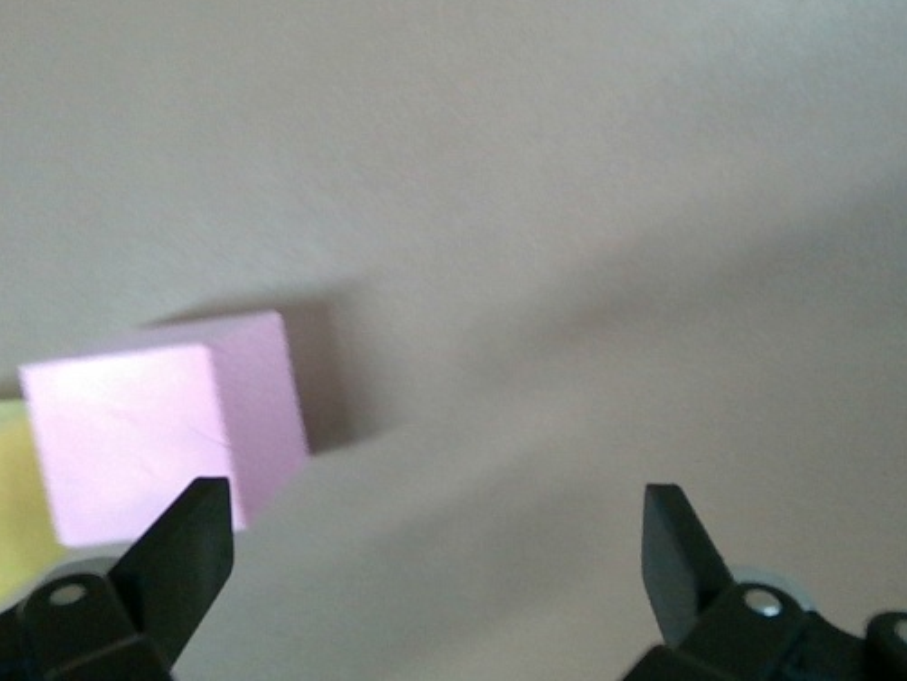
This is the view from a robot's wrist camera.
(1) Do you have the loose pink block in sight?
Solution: Yes.
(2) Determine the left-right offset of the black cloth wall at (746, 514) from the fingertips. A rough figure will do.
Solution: This photo doesn't show any black cloth wall.
